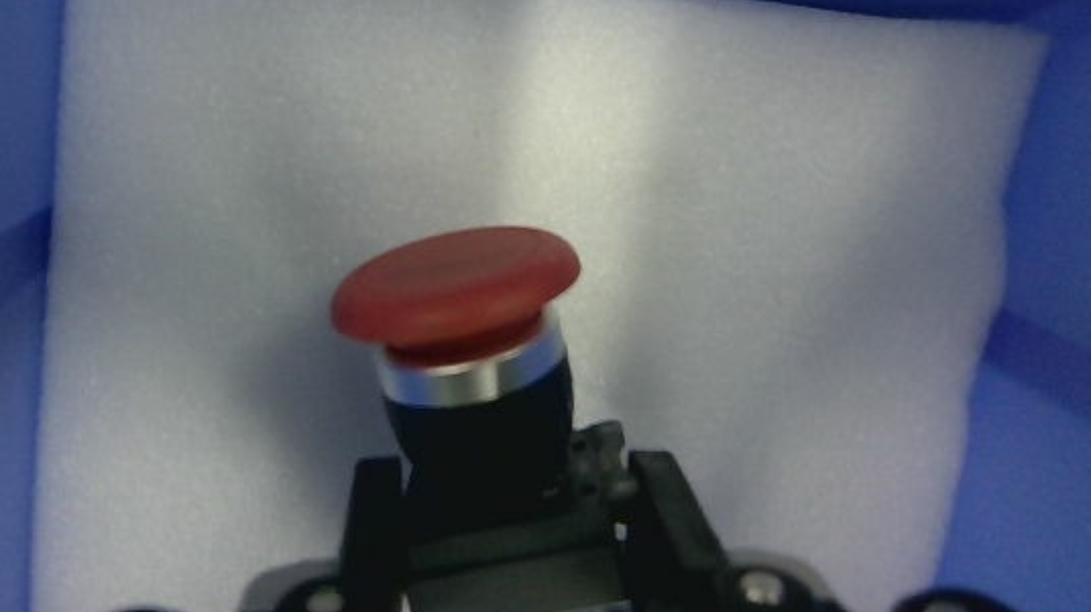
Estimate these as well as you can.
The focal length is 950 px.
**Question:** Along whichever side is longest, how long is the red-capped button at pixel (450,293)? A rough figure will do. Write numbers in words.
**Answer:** Thirty-eight millimetres

